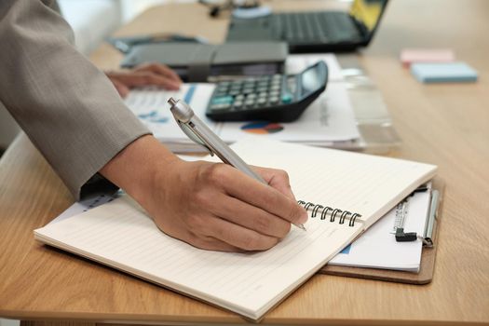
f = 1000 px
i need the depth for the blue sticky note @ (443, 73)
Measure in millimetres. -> 1208 millimetres or so.
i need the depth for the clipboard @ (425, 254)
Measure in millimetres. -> 780 millimetres or so.
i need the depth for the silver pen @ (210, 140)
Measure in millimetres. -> 780 millimetres or so.
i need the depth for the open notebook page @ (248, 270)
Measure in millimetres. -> 752 millimetres or so.
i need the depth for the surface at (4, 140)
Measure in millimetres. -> 1597 millimetres or so.
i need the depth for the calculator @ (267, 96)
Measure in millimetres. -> 1039 millimetres or so.
